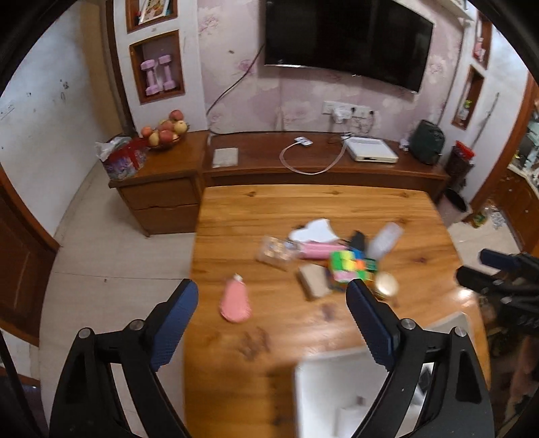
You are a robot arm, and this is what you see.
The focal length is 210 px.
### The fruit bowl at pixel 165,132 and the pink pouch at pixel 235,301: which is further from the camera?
fruit bowl

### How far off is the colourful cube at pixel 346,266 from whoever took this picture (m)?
0.301

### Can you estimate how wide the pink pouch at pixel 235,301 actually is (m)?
0.044

